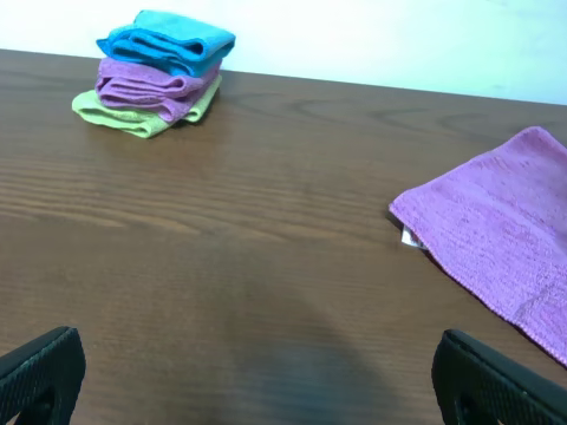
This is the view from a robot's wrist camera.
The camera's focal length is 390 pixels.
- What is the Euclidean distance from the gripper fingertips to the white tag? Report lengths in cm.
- Approximately 28.4 cm.
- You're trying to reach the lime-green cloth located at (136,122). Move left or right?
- Left.
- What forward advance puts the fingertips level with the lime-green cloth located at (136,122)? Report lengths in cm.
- Approximately 35.4 cm.
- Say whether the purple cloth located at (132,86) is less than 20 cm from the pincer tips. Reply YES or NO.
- NO.
